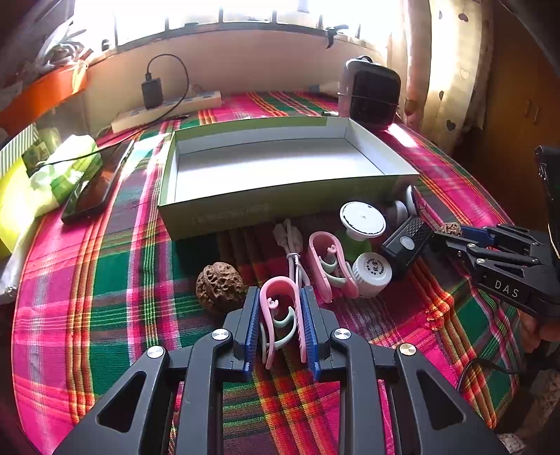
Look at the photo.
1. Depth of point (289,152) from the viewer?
248 millimetres
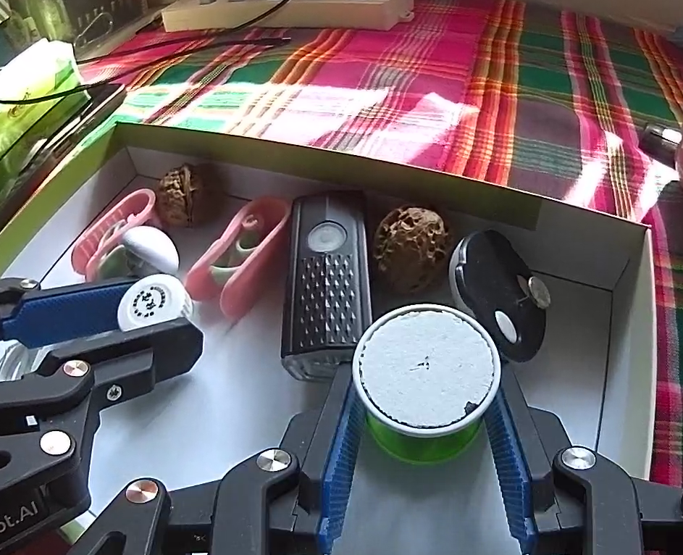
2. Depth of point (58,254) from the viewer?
188 millimetres
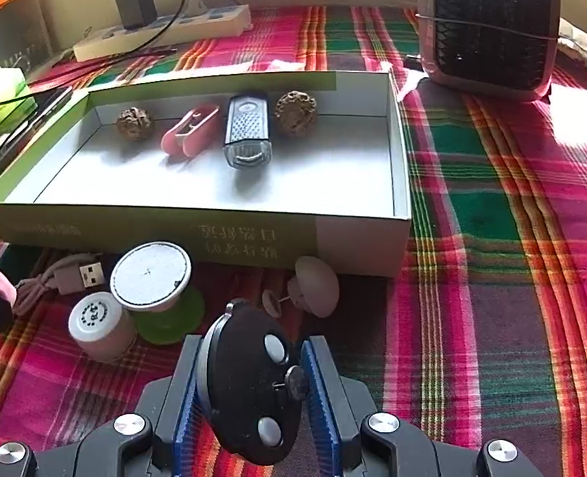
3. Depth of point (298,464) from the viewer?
125 millimetres
